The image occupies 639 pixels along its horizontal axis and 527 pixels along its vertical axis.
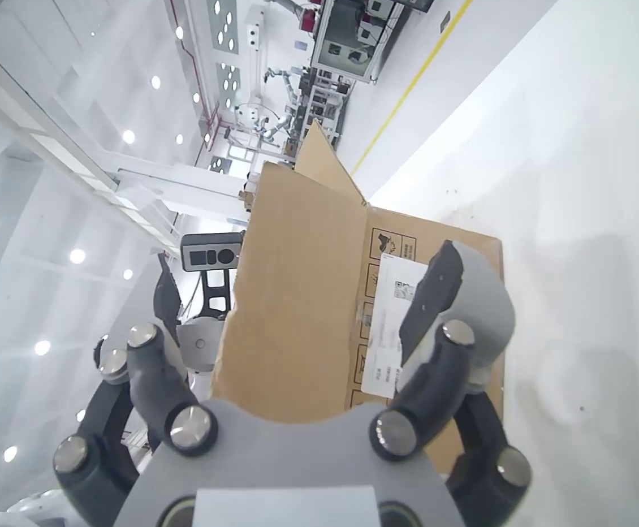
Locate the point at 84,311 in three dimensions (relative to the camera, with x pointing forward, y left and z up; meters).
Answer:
(6.085, 5.667, -1.192)

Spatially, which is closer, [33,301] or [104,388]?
[104,388]

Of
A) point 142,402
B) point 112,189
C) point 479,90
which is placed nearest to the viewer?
point 142,402

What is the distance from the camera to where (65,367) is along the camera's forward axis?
5.81 meters

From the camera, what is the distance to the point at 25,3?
99.44 inches

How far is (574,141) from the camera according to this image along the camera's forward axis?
0.23 metres

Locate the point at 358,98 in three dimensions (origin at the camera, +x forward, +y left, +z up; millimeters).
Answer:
(4168, -622, 2647)

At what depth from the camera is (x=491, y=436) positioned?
0.09 m

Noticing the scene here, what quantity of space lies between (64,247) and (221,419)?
7.38 meters

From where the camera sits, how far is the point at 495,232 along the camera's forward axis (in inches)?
12.43

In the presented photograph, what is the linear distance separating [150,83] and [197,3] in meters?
2.08

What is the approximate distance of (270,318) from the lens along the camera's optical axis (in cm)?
18.3

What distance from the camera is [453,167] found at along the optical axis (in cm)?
41.8

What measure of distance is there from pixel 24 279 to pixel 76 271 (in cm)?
123.0

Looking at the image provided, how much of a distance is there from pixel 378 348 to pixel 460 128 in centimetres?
38.3

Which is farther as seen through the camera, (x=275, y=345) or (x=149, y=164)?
(x=149, y=164)

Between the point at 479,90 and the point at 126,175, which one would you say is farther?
the point at 126,175

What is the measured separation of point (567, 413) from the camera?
206 millimetres

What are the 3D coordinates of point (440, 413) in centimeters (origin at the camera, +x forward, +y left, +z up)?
(6.9, -2.9, -3.7)

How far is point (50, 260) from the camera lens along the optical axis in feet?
16.00

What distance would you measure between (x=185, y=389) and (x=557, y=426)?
0.910ft

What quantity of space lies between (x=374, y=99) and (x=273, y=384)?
3854 mm

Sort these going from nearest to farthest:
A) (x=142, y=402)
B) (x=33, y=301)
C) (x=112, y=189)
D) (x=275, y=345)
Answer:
(x=142, y=402) → (x=275, y=345) → (x=33, y=301) → (x=112, y=189)
